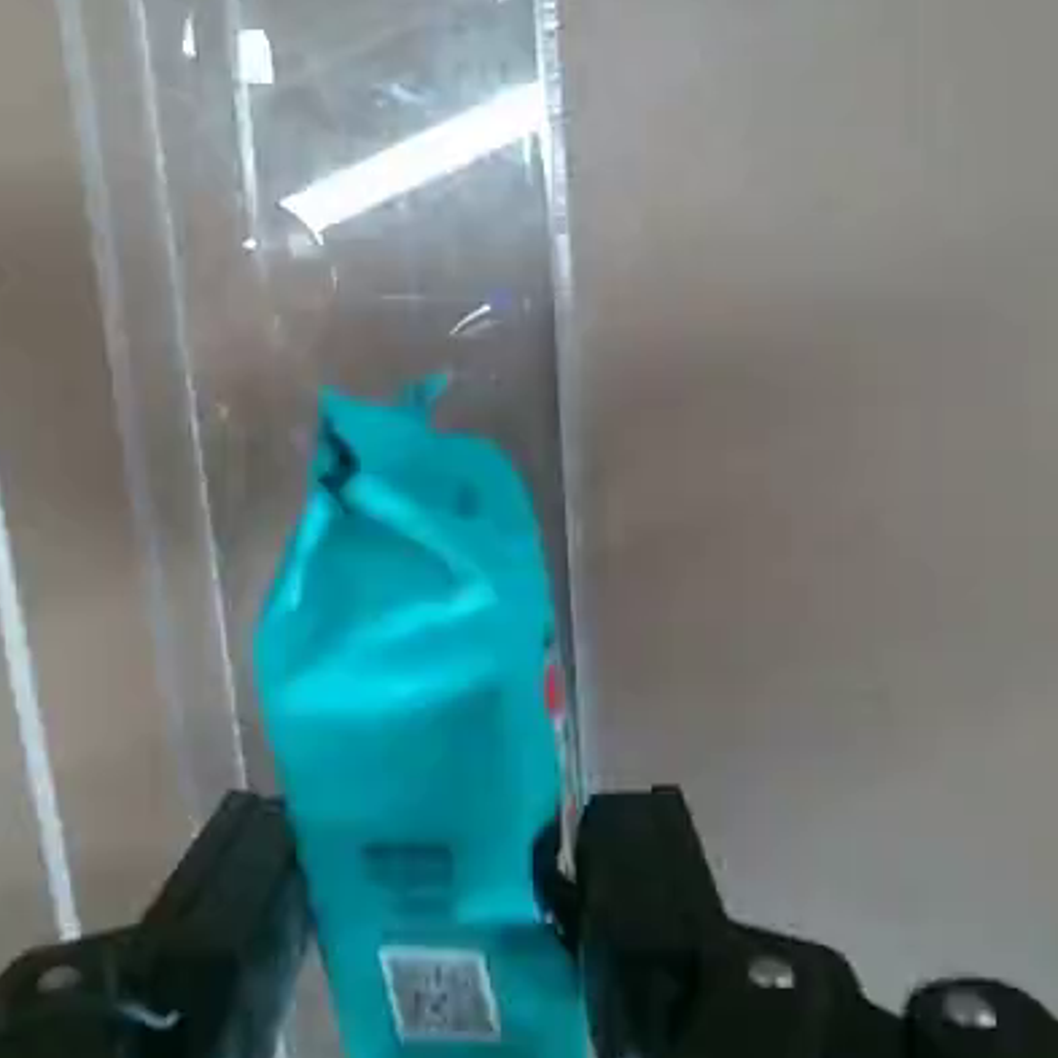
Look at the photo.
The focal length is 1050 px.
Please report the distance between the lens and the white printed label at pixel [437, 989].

~0.127 meters

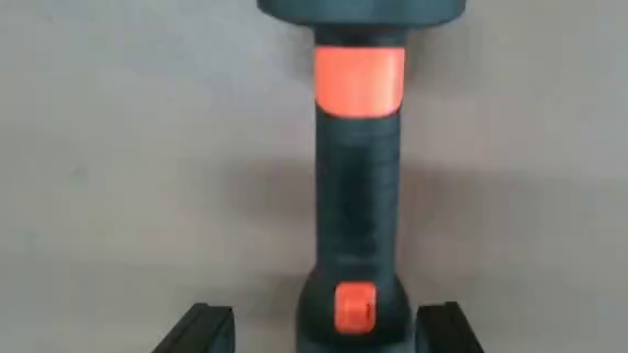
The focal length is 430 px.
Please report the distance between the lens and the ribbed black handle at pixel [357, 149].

~0.148 meters

